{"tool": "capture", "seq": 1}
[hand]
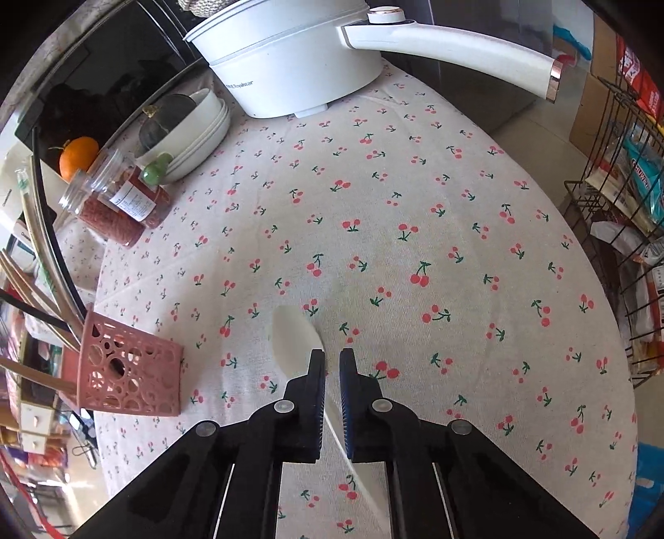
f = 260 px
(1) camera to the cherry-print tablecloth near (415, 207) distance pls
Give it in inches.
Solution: It's about 7 in away.
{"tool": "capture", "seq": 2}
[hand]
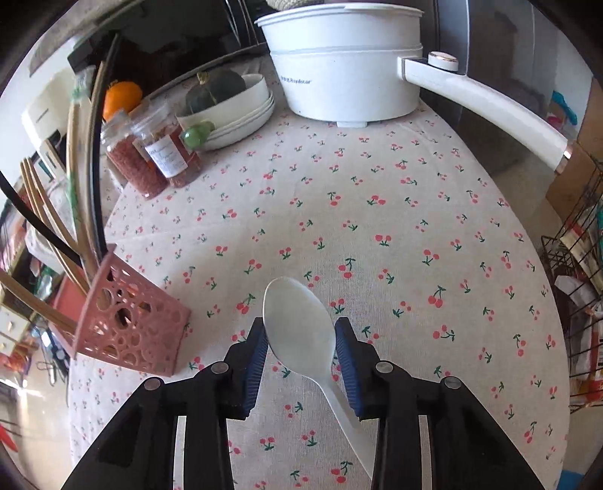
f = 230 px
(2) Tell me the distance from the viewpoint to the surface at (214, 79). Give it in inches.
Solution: Depth: 10 in.
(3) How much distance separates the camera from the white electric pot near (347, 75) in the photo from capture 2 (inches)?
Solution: Depth: 8 in.
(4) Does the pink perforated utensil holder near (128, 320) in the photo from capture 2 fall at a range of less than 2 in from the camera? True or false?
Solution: False.
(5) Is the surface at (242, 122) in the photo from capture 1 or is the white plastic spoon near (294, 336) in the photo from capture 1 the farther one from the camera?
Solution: I'd go with the surface at (242, 122) in the photo from capture 1.
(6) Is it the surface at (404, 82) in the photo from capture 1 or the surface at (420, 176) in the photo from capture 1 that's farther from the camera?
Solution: The surface at (404, 82) in the photo from capture 1 is the farther one.
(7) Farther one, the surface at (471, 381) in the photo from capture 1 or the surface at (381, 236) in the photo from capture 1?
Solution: That would be the surface at (381, 236) in the photo from capture 1.
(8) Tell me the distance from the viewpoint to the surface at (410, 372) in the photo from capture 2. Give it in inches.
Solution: Estimated at 5 in.
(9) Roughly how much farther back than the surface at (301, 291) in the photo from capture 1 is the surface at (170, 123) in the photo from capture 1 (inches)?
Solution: The surface at (170, 123) in the photo from capture 1 is farther by 2 in.
